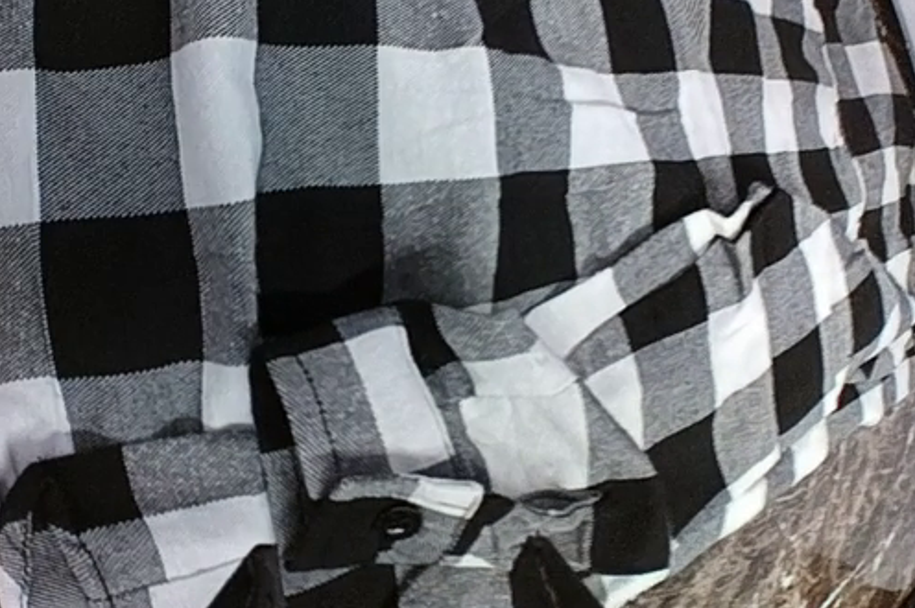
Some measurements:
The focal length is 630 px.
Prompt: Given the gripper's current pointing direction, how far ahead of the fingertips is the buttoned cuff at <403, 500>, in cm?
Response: 4.7 centimetres

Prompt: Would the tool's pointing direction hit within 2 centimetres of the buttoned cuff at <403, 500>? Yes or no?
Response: no

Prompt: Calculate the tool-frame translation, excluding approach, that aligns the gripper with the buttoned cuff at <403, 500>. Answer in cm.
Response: 0.1 centimetres right, 3.5 centimetres down

